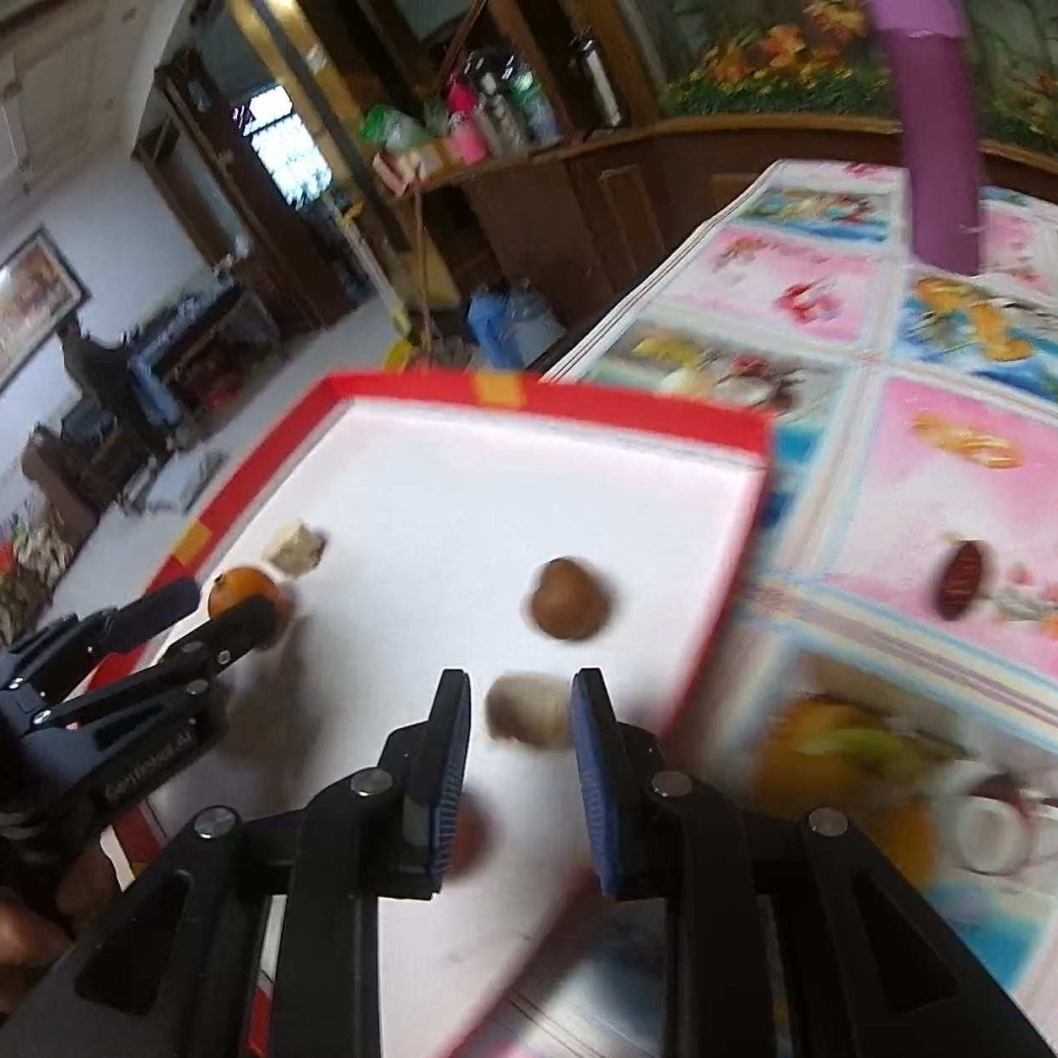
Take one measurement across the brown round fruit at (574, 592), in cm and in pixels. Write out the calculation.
Actual size: about 2.5 cm
Endpoints: (555, 639), (586, 565)
Size in the image = sqrt((586 - 555)^2 + (639 - 565)^2) = 80 px
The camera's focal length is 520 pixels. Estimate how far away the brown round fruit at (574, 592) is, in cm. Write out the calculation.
Depth = focal length * actual size / size in the image = 520 * 2.5 / 80 = 16.2 cm
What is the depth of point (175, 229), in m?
3.26
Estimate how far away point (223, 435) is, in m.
2.85
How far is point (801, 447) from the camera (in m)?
0.19
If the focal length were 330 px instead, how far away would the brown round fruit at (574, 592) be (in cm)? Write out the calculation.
Depth = focal length * actual size / size in the image = 330 * 2.5 / 80 = 10.3 cm
